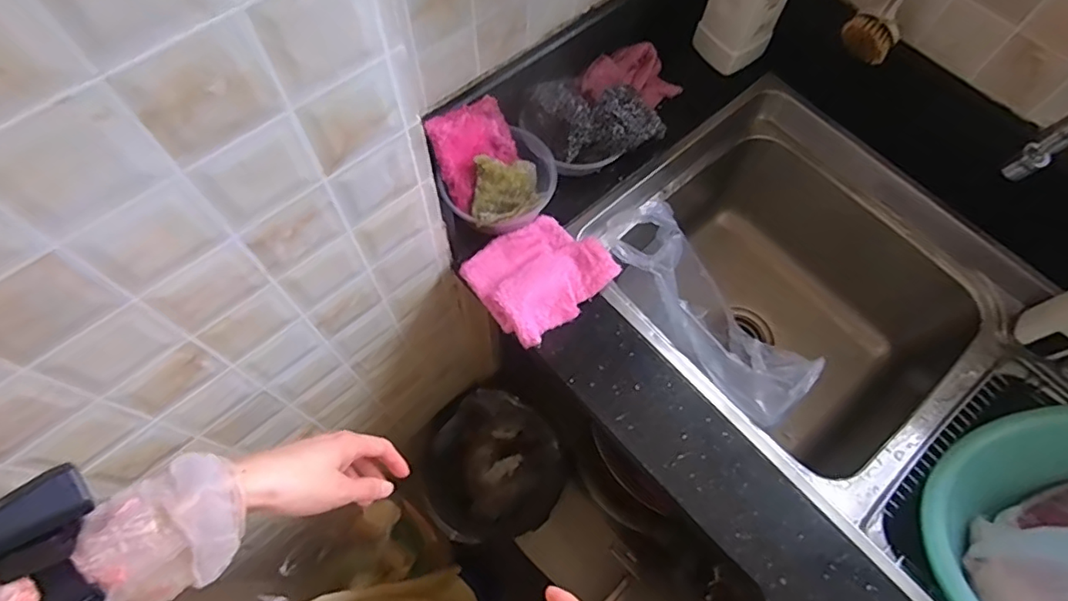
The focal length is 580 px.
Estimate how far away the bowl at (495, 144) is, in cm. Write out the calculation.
Edge pixels: (464, 104), (516, 230)
Actual span ≈ 15.7 cm
Span in the image = √((516 − 464)² + (230 − 104)²) = 136 px
Depth = focal length × actual span / span in the image = 580 × 15.7 / 136 = 67.0 cm
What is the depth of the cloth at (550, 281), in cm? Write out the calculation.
Edge pixels: (494, 318), (596, 238)
Actual span ≈ 14.8 cm
Span in the image = √((596 − 494)² + (318 − 238)²) = 130 px
Depth = focal length × actual span / span in the image = 580 × 14.8 / 130 = 66.0 cm
